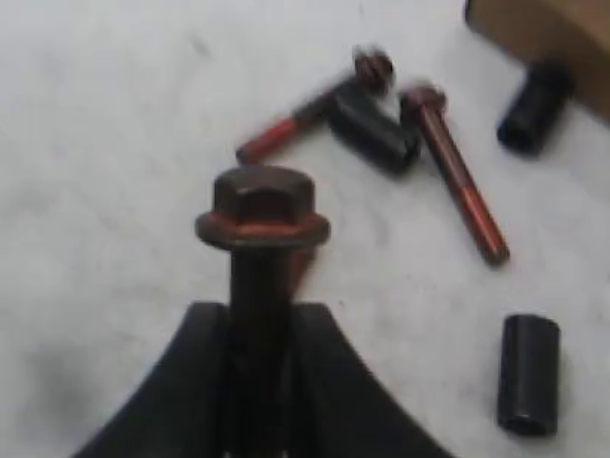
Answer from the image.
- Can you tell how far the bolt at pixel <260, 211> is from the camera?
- About 0.103 m from the camera.
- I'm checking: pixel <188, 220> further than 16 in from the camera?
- No.
